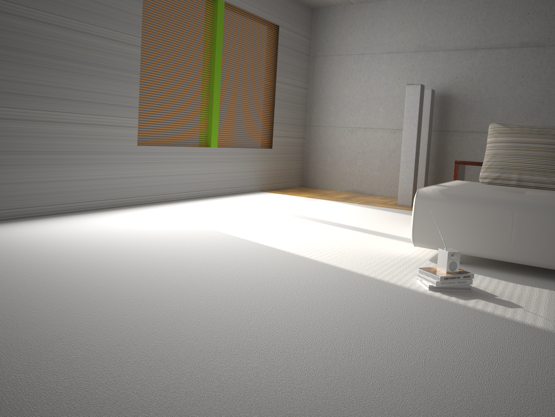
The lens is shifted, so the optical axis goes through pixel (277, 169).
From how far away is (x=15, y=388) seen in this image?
1.52 meters

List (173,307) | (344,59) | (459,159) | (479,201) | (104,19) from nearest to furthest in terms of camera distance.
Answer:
1. (173,307)
2. (479,201)
3. (104,19)
4. (459,159)
5. (344,59)

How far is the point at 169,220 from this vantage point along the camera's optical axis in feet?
15.0

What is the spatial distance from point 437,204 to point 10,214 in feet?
11.6

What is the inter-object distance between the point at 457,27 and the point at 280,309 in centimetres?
619

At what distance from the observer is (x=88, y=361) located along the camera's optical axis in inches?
67.7

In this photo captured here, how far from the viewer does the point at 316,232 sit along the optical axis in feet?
14.4

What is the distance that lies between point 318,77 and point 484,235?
5513mm

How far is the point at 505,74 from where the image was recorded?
6.85 m

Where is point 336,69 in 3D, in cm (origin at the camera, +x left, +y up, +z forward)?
(-102, 172, 821)

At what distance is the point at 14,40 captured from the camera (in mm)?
4033

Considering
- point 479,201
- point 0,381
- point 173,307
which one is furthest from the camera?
point 479,201

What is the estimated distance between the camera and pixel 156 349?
1.84 metres

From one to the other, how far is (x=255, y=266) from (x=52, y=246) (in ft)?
4.68

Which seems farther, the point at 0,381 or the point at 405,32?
the point at 405,32

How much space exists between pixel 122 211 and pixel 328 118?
442 cm

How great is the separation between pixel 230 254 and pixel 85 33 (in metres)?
2.72

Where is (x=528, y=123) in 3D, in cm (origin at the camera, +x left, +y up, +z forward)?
(-351, 65, 671)

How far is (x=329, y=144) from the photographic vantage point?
27.3 feet

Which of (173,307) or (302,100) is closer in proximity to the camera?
(173,307)

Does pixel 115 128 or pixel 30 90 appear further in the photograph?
pixel 115 128

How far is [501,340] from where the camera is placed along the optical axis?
2127mm

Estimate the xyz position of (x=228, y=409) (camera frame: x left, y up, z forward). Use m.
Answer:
(0.15, -0.73, 1.47)
